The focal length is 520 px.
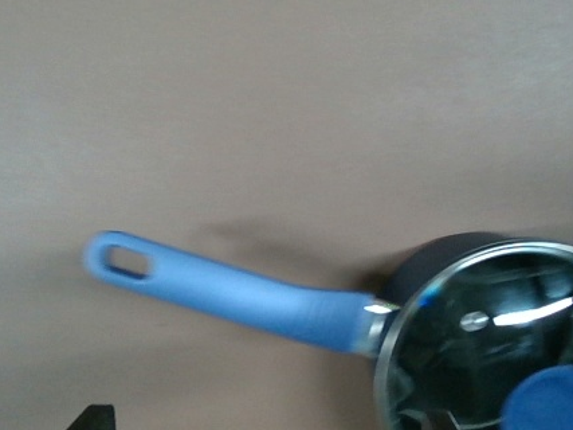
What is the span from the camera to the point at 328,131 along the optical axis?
1.206 feet

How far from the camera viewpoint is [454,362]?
31.8 cm

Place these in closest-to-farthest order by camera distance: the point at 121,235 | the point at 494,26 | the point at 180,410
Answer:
the point at 121,235 < the point at 494,26 < the point at 180,410

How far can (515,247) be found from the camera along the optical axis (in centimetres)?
29.1

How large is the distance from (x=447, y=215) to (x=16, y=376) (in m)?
0.341

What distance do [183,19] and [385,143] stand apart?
0.163m

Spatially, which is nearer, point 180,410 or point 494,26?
point 494,26

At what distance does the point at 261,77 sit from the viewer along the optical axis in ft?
1.198

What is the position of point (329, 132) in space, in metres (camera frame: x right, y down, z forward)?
(0.030, -0.057, 0.368)

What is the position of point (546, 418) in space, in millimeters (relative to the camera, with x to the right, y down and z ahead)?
(132, 103, 254)

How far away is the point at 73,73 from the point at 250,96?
123 mm

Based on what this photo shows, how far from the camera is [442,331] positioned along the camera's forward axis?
312mm

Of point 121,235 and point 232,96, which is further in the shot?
point 232,96

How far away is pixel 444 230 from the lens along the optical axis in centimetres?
37.2

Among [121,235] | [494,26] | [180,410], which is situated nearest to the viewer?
[121,235]

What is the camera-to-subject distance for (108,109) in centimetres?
36.9

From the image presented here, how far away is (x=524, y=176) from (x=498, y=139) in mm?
33

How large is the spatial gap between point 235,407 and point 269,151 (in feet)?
0.633

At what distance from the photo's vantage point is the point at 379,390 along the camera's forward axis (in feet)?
0.977

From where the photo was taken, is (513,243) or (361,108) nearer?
(513,243)

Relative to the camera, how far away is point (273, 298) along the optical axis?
28.6 centimetres

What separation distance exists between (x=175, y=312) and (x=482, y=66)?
280mm

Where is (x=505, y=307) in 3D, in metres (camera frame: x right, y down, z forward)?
(0.135, 0.057, 0.314)
